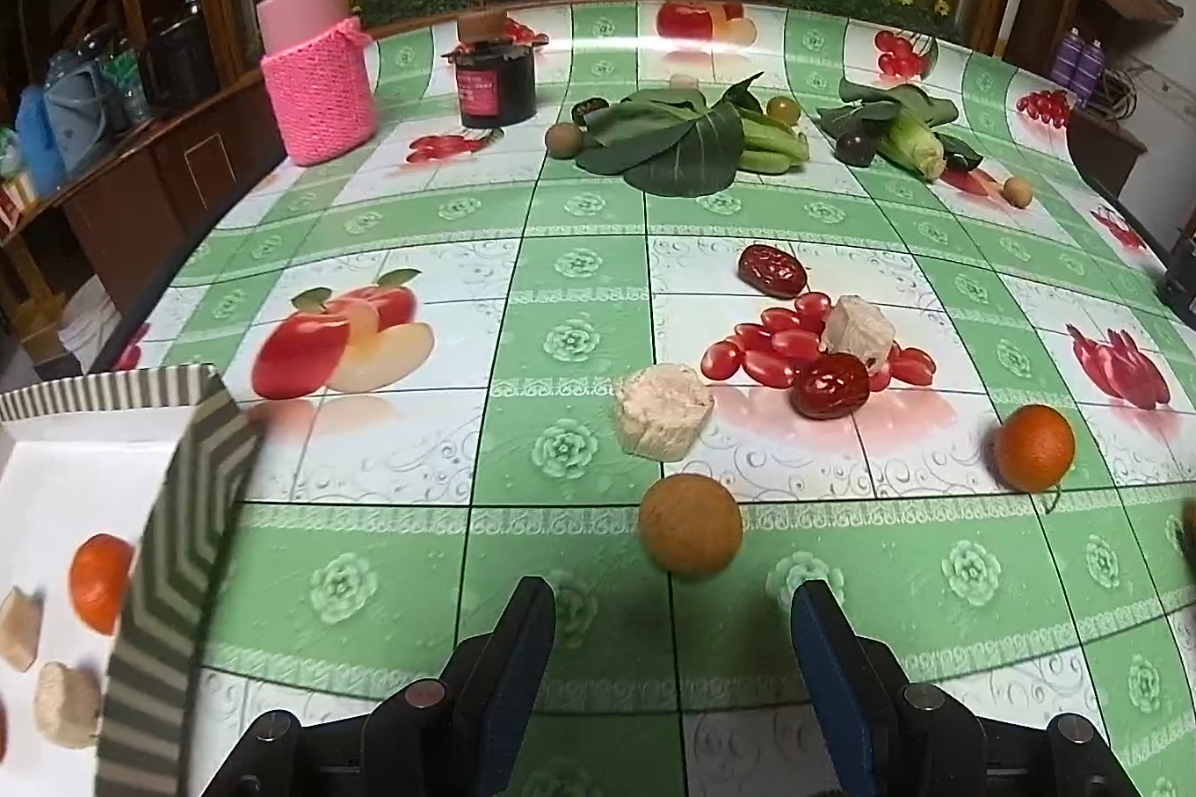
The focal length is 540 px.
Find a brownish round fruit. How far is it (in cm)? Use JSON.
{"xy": [692, 525], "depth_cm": 13.4}
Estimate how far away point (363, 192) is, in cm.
26.3
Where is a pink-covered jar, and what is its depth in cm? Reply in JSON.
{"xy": [314, 66], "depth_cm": 23.1}
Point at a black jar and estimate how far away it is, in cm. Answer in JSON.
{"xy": [496, 79], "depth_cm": 28.5}
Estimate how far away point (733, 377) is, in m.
0.189
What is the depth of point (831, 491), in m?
0.165
